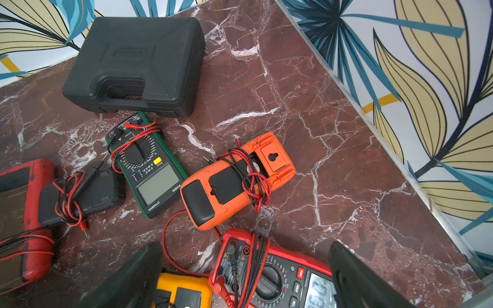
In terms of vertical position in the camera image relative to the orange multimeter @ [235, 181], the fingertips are further down.
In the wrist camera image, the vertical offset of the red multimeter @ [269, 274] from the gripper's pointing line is 5.5 inches down.
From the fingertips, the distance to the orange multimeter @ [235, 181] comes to 6.4 inches.
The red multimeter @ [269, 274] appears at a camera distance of 8.6 inches.
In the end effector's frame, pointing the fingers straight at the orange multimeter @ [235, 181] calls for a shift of 0.5 inches left and 2.5 inches down.
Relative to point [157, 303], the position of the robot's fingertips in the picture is higher.
